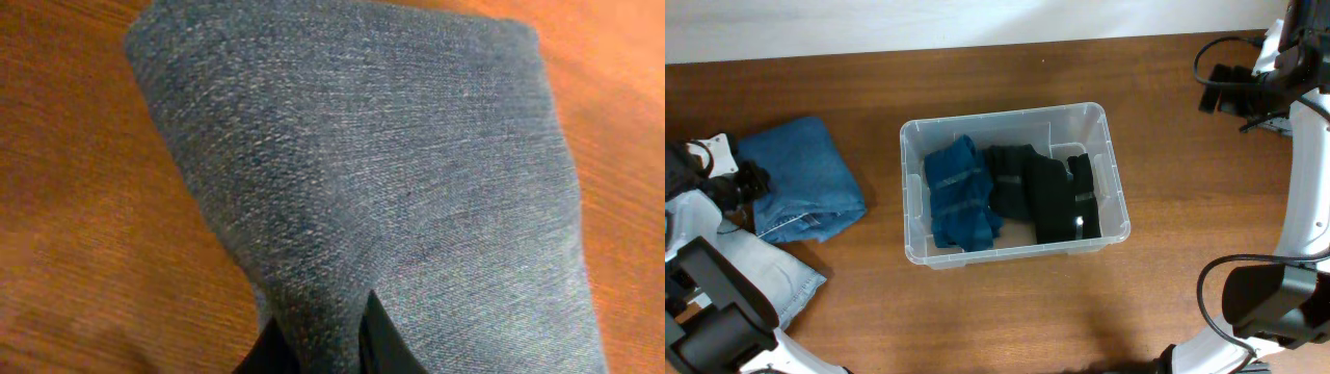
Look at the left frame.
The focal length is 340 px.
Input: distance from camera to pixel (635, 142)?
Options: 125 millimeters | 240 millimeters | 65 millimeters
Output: 240 millimeters
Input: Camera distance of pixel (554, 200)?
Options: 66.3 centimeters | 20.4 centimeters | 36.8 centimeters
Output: 20.4 centimeters
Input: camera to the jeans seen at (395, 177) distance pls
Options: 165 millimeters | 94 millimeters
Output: 165 millimeters
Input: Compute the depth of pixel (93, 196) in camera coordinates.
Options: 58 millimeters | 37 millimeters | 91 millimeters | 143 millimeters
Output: 143 millimeters
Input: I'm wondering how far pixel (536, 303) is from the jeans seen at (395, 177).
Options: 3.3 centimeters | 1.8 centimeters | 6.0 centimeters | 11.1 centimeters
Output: 11.1 centimeters
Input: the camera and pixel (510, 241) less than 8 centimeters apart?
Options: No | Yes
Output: No
